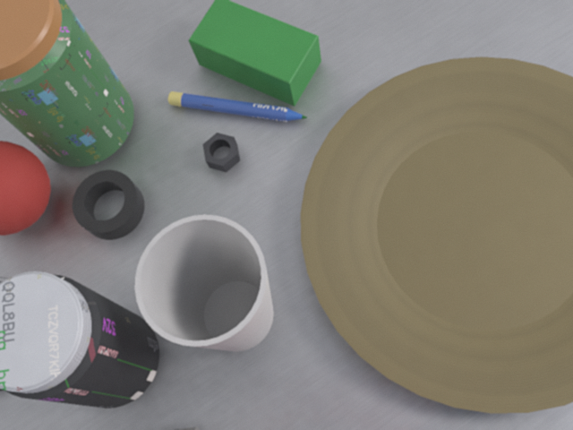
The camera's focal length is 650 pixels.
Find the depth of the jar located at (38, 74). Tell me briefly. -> 41 cm.
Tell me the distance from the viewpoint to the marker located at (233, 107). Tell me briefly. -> Roughly 52 cm.
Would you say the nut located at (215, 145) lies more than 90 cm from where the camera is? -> No
